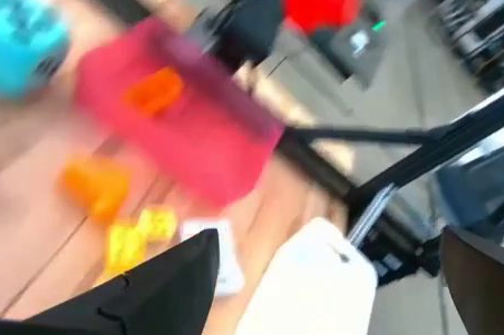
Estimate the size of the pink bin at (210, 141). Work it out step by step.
Actual span ≈ 25.3 cm
Opposite edges: (102, 47), (260, 172)
Span in the image = √((260 − 102)² + (172 − 47)²) = 201 px
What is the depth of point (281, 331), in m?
0.457
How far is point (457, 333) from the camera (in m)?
2.389
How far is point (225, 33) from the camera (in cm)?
53.0
